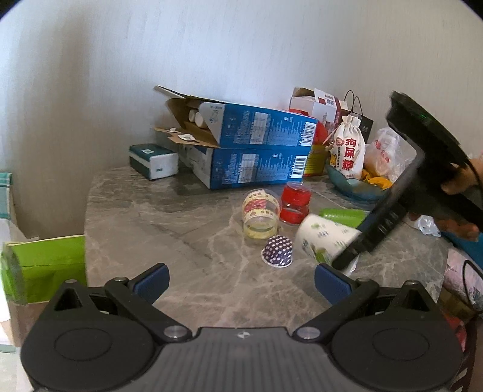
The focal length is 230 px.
Query: Not the length, the width: how wide is the dark dotted paper cup (centimetres)? Tell me briefly.
Result: Looks like 4.6 cm.
